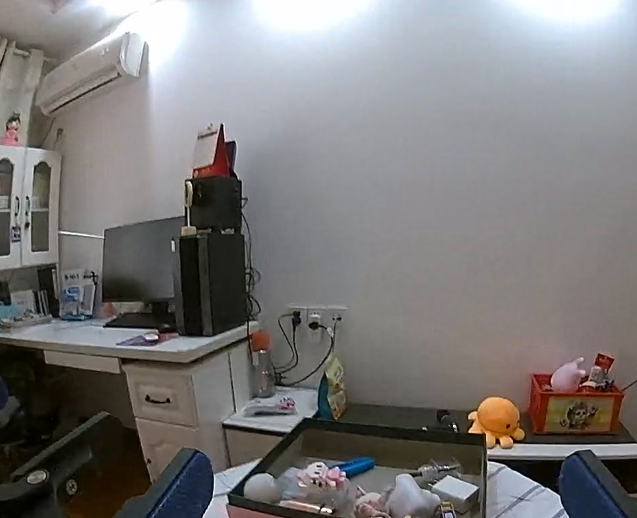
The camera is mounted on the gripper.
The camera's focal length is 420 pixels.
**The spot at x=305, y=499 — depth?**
Approximately 403mm.

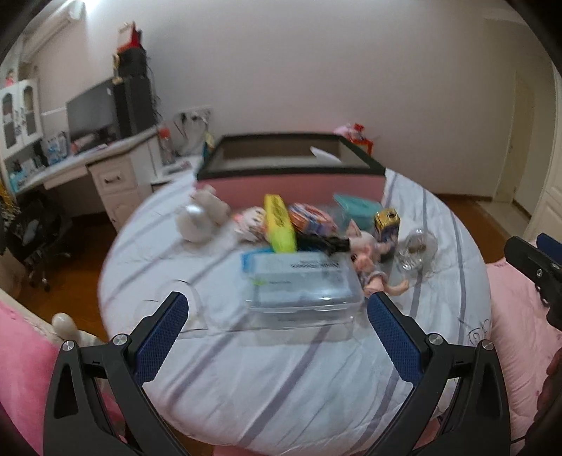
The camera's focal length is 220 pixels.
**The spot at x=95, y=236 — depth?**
Approximately 1416mm.

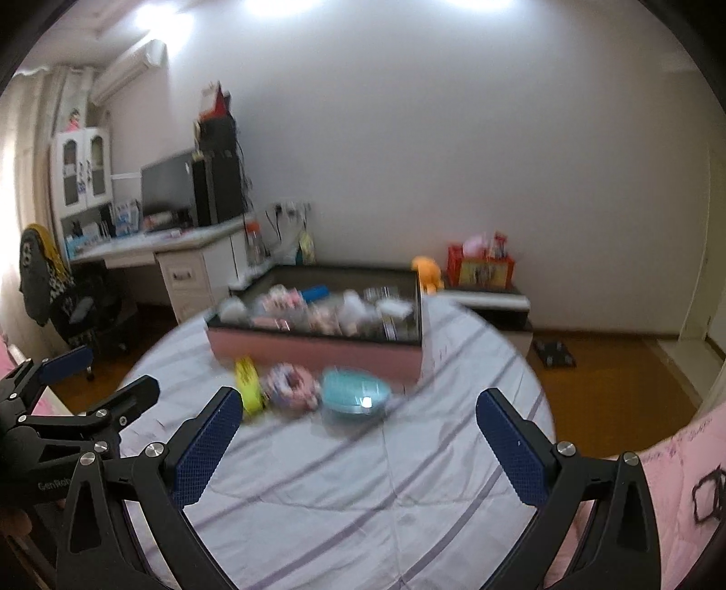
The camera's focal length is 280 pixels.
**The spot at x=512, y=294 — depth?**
Approximately 1227mm.

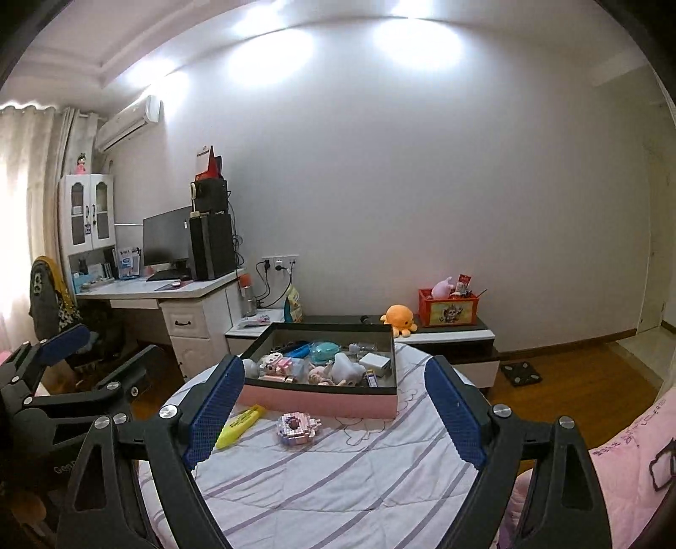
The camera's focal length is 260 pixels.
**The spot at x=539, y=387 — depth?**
Approximately 1168mm.

